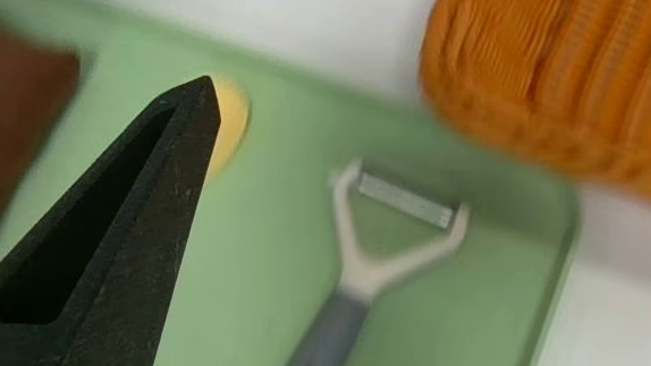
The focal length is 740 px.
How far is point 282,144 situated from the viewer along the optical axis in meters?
0.380

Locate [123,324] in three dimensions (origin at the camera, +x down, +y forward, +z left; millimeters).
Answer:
(17, 94, 24)

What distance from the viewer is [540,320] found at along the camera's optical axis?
324 millimetres

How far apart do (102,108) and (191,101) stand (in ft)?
0.990

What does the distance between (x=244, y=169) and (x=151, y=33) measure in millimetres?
102

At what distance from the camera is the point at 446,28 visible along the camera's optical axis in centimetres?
29.2

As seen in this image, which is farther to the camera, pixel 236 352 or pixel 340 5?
pixel 340 5

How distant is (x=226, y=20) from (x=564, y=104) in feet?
0.634

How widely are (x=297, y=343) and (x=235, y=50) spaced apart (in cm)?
15.9

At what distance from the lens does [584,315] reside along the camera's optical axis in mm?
323

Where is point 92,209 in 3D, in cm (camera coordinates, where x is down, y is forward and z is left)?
(0.3, 10.1, 3.0)

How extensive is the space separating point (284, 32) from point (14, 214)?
16.4 centimetres

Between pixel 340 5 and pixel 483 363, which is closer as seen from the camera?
pixel 483 363

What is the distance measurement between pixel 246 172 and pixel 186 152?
0.260 metres

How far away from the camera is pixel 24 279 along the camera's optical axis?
0.090 meters

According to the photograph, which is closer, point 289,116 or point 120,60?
point 289,116

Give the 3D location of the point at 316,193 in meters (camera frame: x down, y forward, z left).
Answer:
(0.005, 0.367, 0.003)

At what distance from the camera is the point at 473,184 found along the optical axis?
353 mm

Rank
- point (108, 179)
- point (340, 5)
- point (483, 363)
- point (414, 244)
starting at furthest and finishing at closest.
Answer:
1. point (340, 5)
2. point (414, 244)
3. point (483, 363)
4. point (108, 179)

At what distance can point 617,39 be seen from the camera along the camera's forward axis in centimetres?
35.7

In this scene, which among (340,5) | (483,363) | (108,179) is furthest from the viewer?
(340,5)

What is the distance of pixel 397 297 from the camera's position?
341 mm

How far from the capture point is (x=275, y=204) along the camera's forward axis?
0.369 meters
